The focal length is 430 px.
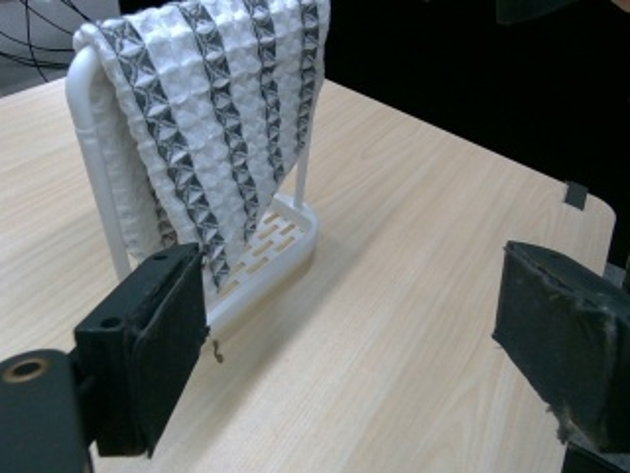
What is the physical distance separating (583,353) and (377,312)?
253 mm

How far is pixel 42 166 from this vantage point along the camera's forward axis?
0.383 meters

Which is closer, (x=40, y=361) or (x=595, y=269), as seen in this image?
(x=40, y=361)

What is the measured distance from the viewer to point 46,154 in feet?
1.298

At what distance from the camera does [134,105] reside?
0.492 ft

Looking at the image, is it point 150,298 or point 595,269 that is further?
point 595,269

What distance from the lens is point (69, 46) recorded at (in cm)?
180.9

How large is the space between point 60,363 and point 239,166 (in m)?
0.155

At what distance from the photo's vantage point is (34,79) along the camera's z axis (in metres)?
1.610

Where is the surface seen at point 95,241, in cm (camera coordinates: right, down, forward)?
(-16.9, 0.4, 33.0)

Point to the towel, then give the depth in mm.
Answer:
[217, 109], 185 mm

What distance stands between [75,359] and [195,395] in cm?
20.9

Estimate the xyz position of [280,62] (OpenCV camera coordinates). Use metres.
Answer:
(-0.017, -0.088, 0.217)

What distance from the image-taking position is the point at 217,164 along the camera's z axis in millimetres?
195

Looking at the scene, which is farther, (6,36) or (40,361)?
(6,36)

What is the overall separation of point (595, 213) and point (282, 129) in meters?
0.374

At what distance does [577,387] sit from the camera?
0.068 metres

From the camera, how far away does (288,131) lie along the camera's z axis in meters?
0.250
